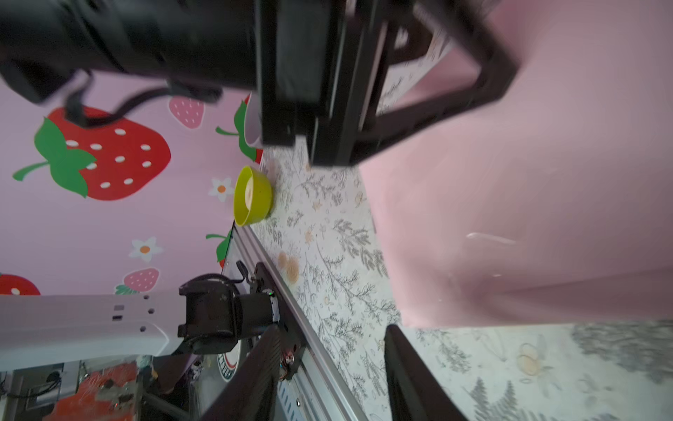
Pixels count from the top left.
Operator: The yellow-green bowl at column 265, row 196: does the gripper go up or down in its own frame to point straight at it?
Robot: down
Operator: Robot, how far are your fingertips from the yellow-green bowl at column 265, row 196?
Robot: 378 mm
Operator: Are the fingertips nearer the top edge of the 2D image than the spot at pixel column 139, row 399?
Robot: yes
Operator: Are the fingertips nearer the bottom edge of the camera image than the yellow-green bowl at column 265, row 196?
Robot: yes
